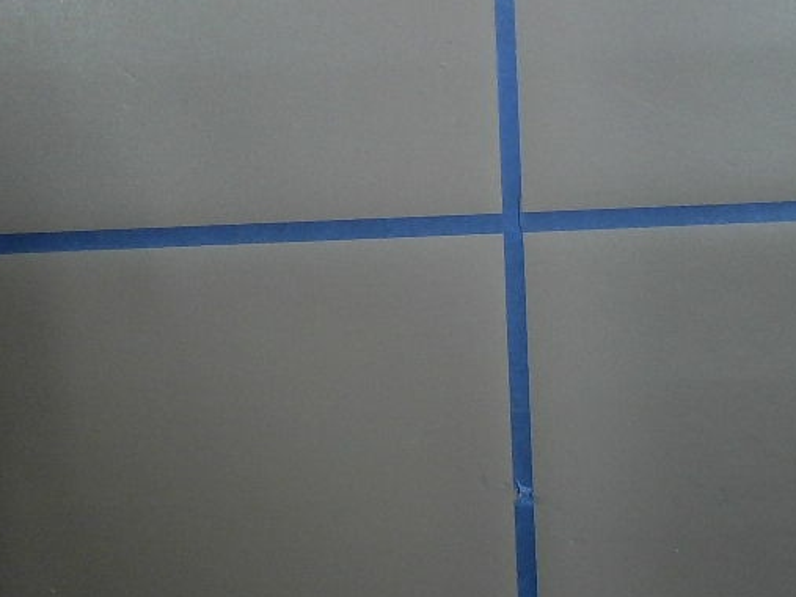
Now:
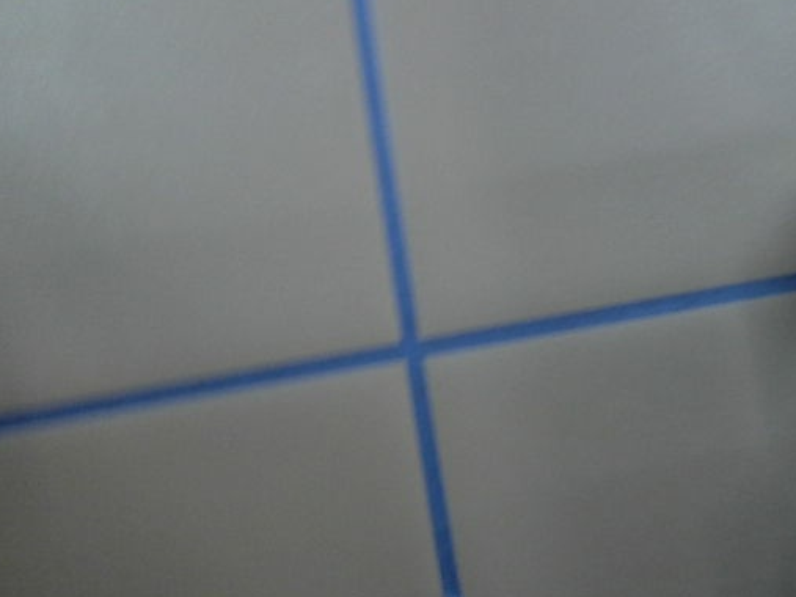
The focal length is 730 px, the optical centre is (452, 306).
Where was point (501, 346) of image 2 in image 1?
[608, 230]
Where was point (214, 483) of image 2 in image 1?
[288, 334]
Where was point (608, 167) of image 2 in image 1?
[748, 53]
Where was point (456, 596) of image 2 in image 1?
[527, 483]
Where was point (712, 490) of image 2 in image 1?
out of view
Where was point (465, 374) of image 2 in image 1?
[566, 255]
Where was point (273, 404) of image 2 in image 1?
[360, 260]
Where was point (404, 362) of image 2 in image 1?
[502, 233]
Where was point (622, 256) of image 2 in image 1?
[750, 151]
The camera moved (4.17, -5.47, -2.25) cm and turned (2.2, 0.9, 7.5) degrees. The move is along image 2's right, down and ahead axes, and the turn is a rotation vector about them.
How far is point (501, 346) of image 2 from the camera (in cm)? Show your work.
In image 1: (608, 230)
Lens distortion: small
Without the rotation = (608, 230) rotated by (-2.2, -0.9, -7.5) degrees = (586, 240)
Parallax in y = 240 - 346 = -106 px
Pixels from centre = 240 - 306 = -66 px
Depth = (focal length · move down - pixels from centre · move ahead) / parallax = (730 · (-5.47) - (-66) · (-2.25)) / (-106) = (-3993.1 - 148.5) / (-106) = -4141.6 / (-106) = 39.1 cm
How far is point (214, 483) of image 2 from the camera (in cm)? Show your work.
In image 1: (288, 334)
Lens distortion: small
Without the rotation = (288, 334) rotated by (-2.2, -0.9, -7.5) degrees = (282, 384)
Parallax in y = 384 - 483 = -99 px
Pixels from centre = 384 - 306 = 78 px
Depth = (focal length · move down - pixels from centre · move ahead) / parallax = (730 · (-5.47) - 78 · (-2.25)) / (-99) = (-3993.1 - (-175.5)) / (-99) = -3817.6 / (-99) = 38.6 cm
